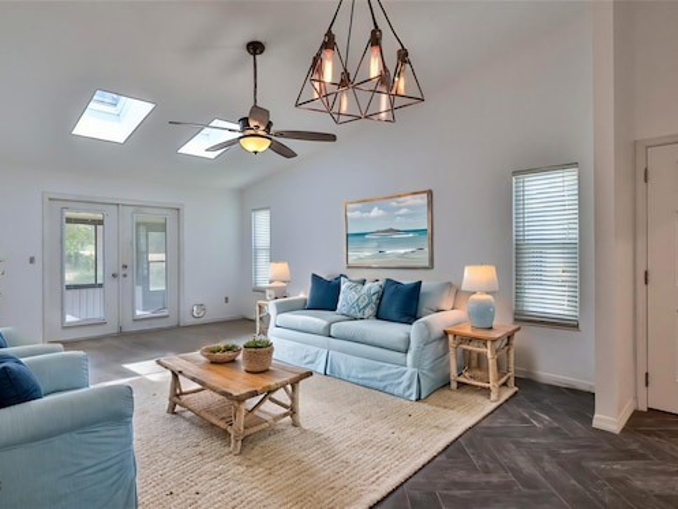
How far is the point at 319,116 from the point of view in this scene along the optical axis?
15.4ft

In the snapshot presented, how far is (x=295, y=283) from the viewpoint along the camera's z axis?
613cm

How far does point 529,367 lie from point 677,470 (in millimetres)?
1544

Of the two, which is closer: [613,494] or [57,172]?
[613,494]

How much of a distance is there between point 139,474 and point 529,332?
334cm

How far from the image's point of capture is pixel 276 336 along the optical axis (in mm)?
4653

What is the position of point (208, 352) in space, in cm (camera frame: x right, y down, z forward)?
(-98, 73, 299)

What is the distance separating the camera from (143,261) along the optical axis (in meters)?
6.42

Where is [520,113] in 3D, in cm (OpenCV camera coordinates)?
(171, -132, 377)

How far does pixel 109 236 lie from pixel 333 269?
3436mm

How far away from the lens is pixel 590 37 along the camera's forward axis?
3.32 meters

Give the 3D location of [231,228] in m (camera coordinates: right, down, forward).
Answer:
(-1.97, -0.47, 7.33)

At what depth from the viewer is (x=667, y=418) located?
293 cm

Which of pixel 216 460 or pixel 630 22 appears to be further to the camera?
pixel 630 22

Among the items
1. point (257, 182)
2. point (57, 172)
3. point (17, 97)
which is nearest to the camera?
point (17, 97)

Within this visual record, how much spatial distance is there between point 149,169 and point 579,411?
5.93 metres

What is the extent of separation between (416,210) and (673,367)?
2637mm

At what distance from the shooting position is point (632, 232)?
3061mm

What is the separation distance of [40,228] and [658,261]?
681 cm

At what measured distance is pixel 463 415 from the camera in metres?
3.00

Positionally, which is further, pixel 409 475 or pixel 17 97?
pixel 17 97

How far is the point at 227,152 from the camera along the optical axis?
18.6 ft

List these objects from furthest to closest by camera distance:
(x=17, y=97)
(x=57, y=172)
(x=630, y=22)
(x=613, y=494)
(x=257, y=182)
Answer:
(x=257, y=182), (x=57, y=172), (x=17, y=97), (x=630, y=22), (x=613, y=494)
